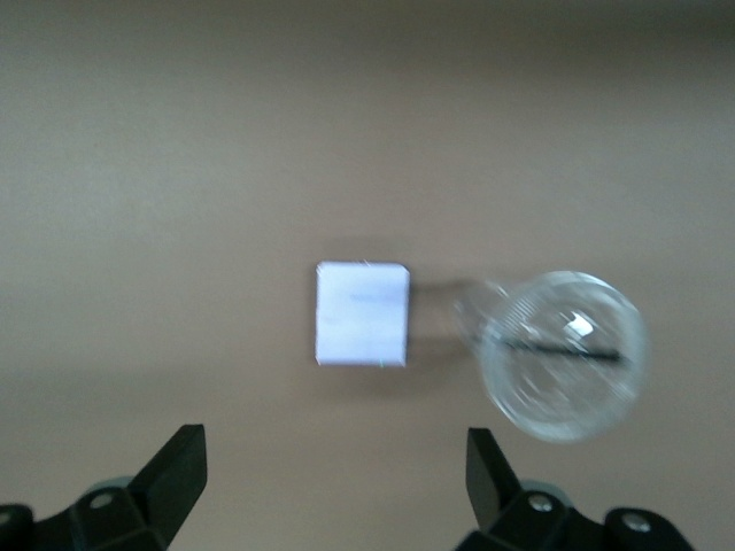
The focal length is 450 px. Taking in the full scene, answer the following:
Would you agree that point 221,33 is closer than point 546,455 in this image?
Yes

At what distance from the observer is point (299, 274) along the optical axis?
1.251ft

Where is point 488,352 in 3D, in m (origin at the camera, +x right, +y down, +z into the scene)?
(0.069, 0.045, 0.261)

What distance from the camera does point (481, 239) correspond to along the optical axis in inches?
15.48

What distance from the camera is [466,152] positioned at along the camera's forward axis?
15.15 inches

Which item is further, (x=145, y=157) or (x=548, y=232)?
(x=548, y=232)

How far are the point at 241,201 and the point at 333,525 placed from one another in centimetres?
30.2

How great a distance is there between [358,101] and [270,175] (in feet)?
0.317

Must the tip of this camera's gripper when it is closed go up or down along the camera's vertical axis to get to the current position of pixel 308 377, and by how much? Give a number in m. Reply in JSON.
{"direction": "down", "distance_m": 0.028}

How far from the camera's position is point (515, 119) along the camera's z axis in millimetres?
386

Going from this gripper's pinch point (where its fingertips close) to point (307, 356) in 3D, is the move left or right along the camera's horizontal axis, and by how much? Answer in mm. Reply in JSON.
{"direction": "left", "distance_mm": 44}

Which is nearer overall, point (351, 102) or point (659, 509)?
point (351, 102)

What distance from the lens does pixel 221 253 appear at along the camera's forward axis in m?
0.373

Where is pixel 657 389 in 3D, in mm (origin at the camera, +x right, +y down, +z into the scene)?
(276, 108, 423)

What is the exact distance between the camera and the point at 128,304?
14.56 inches

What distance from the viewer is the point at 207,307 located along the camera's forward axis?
0.376 m

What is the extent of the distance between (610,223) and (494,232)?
110mm

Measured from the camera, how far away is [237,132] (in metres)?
0.366

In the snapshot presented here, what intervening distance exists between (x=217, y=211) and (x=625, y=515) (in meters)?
0.346

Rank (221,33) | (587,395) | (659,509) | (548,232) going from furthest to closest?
(659,509) → (548,232) → (221,33) → (587,395)

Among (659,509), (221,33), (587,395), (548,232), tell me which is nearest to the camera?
(587,395)

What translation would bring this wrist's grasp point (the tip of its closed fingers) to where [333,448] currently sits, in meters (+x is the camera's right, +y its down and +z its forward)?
(-0.022, 0.094, 0.234)

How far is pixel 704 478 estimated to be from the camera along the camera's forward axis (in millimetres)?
436

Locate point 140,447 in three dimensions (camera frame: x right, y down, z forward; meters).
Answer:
(-0.199, 0.147, 0.381)

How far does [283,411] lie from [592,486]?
1.001 feet

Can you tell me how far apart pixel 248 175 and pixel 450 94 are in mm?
185

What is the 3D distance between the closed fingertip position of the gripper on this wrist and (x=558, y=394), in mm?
162
